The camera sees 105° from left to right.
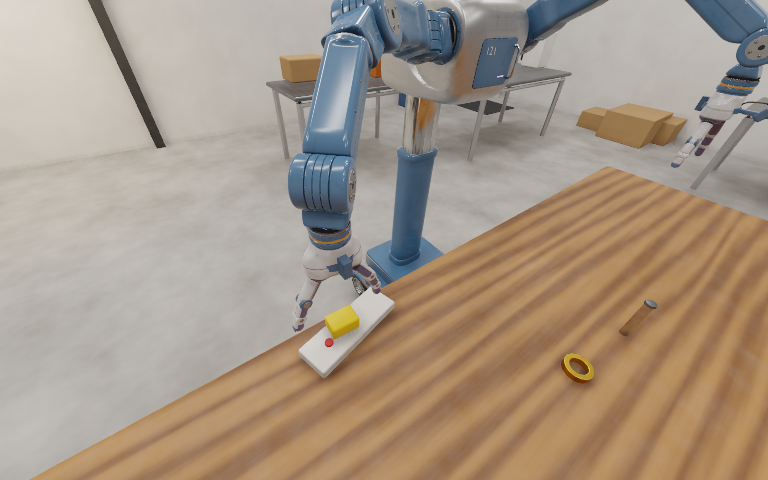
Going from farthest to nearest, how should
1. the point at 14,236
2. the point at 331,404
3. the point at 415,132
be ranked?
the point at 14,236 > the point at 415,132 > the point at 331,404

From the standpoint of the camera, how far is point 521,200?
2666 millimetres

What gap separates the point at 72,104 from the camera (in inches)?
109.25

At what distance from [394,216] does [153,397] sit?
1316 millimetres

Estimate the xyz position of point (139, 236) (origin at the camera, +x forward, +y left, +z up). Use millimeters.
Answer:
(2089, 1736, 25)

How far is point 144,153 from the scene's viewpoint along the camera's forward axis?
124.13 inches

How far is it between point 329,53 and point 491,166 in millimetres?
3126

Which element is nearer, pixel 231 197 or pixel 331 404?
pixel 331 404

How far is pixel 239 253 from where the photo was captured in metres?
1.989

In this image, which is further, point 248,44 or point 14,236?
point 248,44

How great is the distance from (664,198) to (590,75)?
4819 mm

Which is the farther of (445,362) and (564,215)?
(564,215)

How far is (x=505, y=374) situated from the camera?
1.719ft

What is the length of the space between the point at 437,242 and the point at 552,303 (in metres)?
1.506

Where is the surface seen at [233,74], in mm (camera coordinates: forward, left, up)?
(3407, 1743, 1916)

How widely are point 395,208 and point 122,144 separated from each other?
3.457 meters

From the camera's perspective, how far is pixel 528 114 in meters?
4.818

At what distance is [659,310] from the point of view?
2.130 feet

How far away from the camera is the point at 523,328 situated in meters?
0.600

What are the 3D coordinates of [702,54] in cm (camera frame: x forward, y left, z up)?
(361.8, -391.6, 228.1)

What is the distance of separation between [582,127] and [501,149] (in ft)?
5.885

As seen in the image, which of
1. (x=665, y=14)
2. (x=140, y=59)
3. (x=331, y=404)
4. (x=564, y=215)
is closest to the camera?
(x=331, y=404)

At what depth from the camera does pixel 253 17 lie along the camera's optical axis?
10.647 ft
